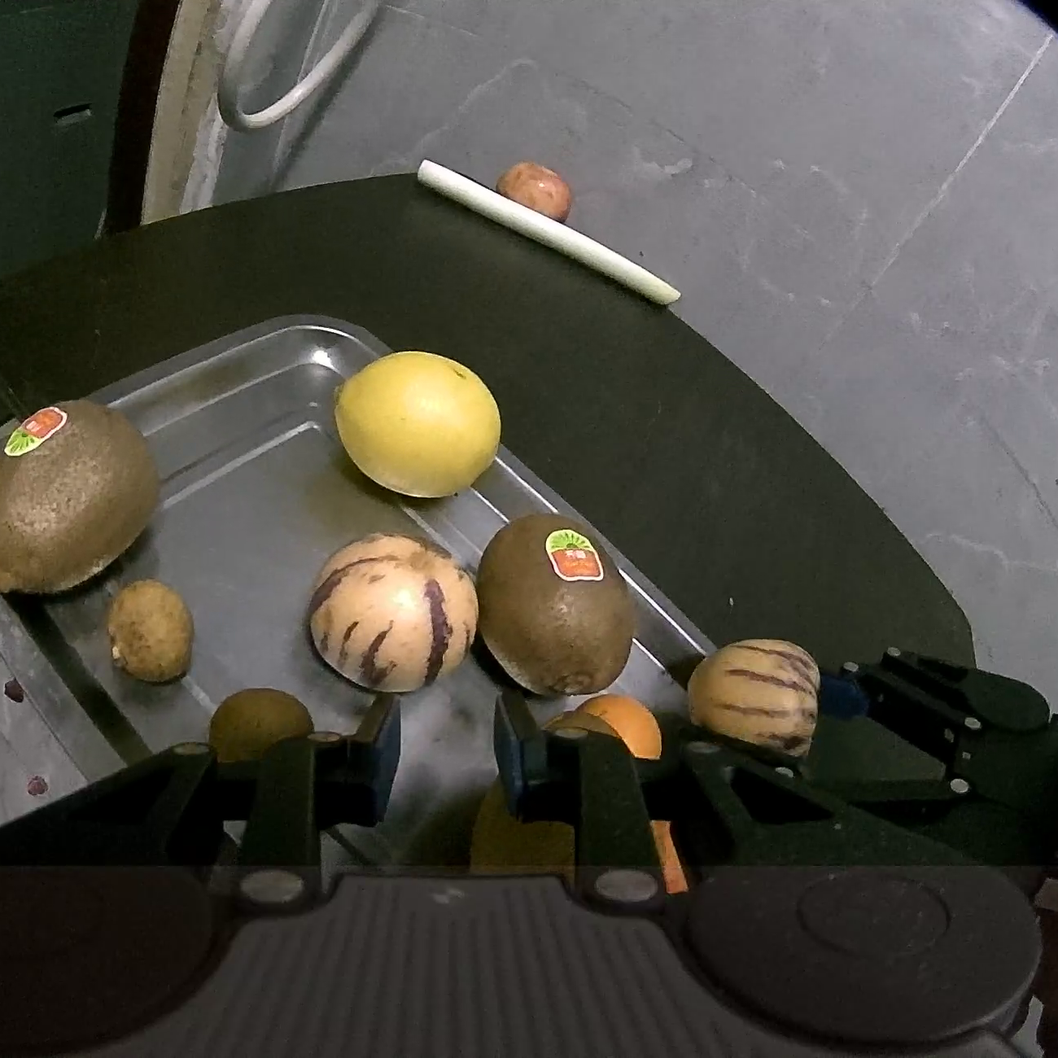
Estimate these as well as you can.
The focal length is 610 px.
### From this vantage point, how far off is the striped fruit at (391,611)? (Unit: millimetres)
167 mm, roughly.

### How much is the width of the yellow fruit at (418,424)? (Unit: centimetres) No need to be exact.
Something like 6 cm.

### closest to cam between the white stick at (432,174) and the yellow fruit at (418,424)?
The yellow fruit is closer to the camera.

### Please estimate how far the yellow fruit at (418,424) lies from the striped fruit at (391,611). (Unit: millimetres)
Best guess: 75 mm.

